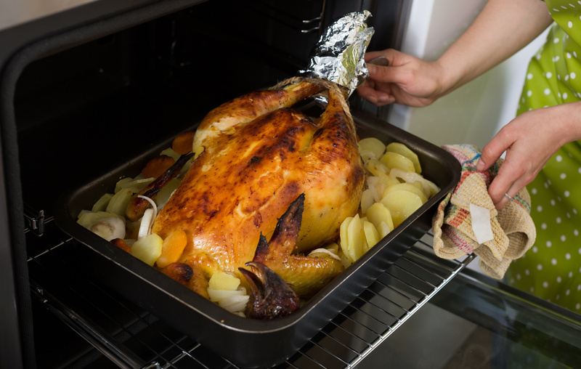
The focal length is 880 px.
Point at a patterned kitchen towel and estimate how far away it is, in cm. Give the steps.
Position in the image: (481, 219)
Opposite edges: (448, 146), (503, 275)
Size in pixels = sqrt((503 - 448)^2 + (275 - 146)^2) = 140 px
Actual size: about 18.5 cm
Distance = focal length * actual size / size in pixels = 880 * 18.5 / 140 = 116.3 cm
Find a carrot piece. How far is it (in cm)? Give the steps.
Position in the image: (172, 248)
Opposite edges: (160, 267), (183, 231)
Size in pixels = sqrt((183 - 160)^2 + (267 - 231)^2) = 43 px
Actual size: about 5.0 cm
Distance = focal length * actual size / size in pixels = 880 * 5.0 / 43 = 102.3 cm
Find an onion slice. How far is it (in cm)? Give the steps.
Position in the image: (147, 218)
Opposite edges: (142, 237), (151, 199)
Size in pixels = sqrt((151 - 142)^2 + (237 - 199)^2) = 39 px
Actual size: about 4.7 cm
Distance = focal length * actual size / size in pixels = 880 * 4.7 / 39 = 106.1 cm
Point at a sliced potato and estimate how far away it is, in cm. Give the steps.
Position in the image: (356, 238)
Opposite edges: (356, 214), (356, 259)
Size in pixels = 259 - 214 = 45 px
Actual size: about 5.6 cm
Distance = focal length * actual size / size in pixels = 880 * 5.6 / 45 = 109.5 cm
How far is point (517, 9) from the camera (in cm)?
135.5
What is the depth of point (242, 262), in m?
1.03
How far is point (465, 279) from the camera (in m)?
1.29
